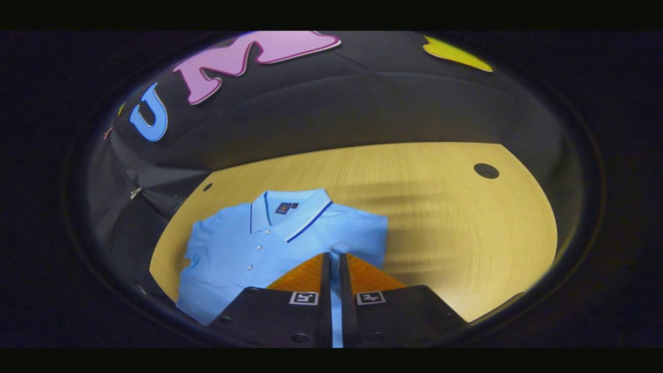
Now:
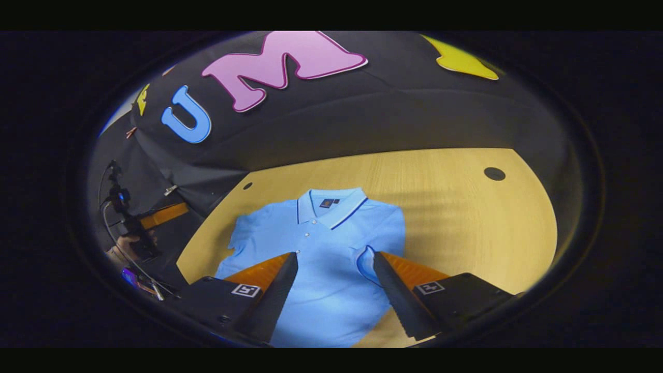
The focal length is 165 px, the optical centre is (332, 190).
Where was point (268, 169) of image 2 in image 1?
[229, 168]
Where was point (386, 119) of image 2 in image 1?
[358, 108]
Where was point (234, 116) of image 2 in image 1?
[189, 110]
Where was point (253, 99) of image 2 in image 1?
[207, 90]
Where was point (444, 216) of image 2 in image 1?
[428, 218]
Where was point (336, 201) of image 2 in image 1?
[295, 205]
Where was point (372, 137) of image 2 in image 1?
[340, 129]
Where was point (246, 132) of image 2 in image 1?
[204, 127]
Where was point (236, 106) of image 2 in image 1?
[190, 99]
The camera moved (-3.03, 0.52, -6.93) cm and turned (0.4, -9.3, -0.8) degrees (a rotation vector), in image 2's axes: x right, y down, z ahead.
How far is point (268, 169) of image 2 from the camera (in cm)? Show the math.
In image 1: (229, 168)
Lens distortion: too large to triangulate
Estimated depth: about 71.5 cm
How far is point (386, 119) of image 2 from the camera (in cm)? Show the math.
In image 1: (358, 108)
Lens distortion: too large to triangulate
Estimated depth: about 37.8 cm
